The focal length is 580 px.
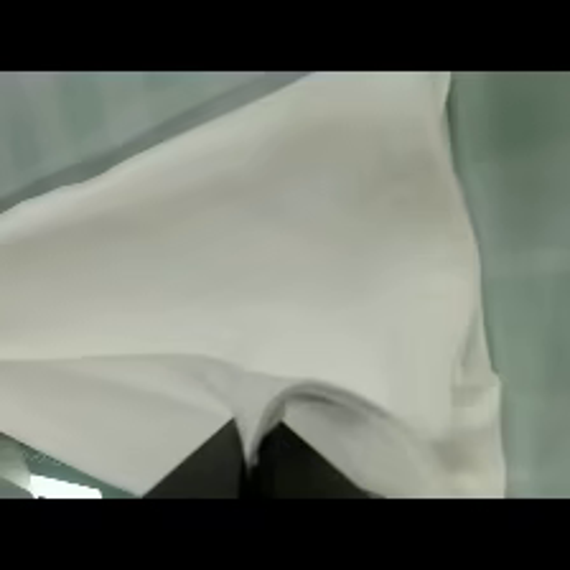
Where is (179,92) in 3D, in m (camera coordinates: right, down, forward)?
(-0.031, -0.103, 0.267)

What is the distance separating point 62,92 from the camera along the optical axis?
32.9 centimetres

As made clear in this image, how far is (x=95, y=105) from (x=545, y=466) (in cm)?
27.1

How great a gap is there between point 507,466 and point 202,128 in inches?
7.39

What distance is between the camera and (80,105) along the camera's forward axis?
0.321m

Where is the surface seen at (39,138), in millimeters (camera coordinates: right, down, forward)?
(-127, -109, 356)

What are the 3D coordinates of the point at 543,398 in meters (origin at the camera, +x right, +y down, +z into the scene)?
(0.103, 0.029, 0.204)

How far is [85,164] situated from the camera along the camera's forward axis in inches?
12.97

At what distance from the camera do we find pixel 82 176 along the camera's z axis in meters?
0.333

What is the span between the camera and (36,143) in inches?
14.13

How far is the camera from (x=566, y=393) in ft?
0.653

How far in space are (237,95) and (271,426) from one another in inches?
5.64

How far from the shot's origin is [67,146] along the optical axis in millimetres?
338

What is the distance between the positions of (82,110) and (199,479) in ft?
0.817

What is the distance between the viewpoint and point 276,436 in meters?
0.172

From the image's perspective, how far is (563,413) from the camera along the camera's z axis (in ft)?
0.659

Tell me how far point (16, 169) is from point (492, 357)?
31.5cm
